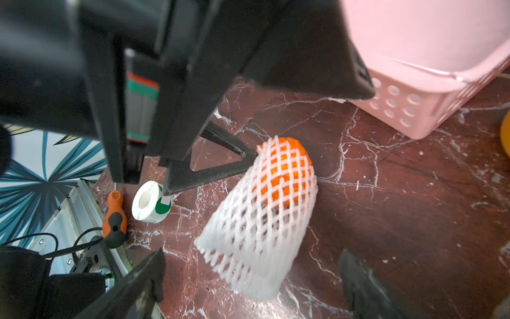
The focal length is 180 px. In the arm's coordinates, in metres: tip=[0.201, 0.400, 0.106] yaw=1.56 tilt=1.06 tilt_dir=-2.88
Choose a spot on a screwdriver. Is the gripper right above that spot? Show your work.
Screwdriver: at (115, 221)
Where the gripper would land: (294, 265)
Error right in the image: about -0.267 m
Error up in the image: about 0.056 m
Image right, in the arm's axes = (cos(yaw), sin(yaw)) = (cos(1.56), sin(1.56)) = (0.011, 1.000)
Image up, in the arm's axes = (-sin(yaw), cos(yaw)) = (-1.000, 0.011)
Move = error right * image right + error up * image up = -0.267 * (0.011, 1.000) + 0.056 * (-1.000, 0.011) = (-0.059, -0.266) m
New position = tip + move = (0.201, 0.400) + (-0.059, -0.266) = (0.142, 0.134) m
Distance to move = sqrt((-0.059)^2 + (-0.266)^2) = 0.272 m
Lined up (within 0.02 m)? 0.272 >= 0.02, so no
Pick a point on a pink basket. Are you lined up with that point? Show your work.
Pink basket: at (434, 47)
Where the gripper would land: (294, 265)
Error right in the image: about 0.174 m
Error up in the image: about 0.186 m
Image right, in the arm's axes = (cos(yaw), sin(yaw)) = (cos(1.56), sin(1.56)) = (0.011, 1.000)
Image up, in the arm's axes = (-sin(yaw), cos(yaw)) = (-1.000, 0.011)
Move = error right * image right + error up * image up = 0.174 * (0.011, 1.000) + 0.186 * (-1.000, 0.011) = (-0.184, 0.176) m
New position = tip + move = (0.201, 0.400) + (-0.184, 0.176) = (0.017, 0.576) m
Distance to move = sqrt((-0.184)^2 + 0.176^2) = 0.255 m
Lined up (within 0.02 m)? 0.255 >= 0.02, so no
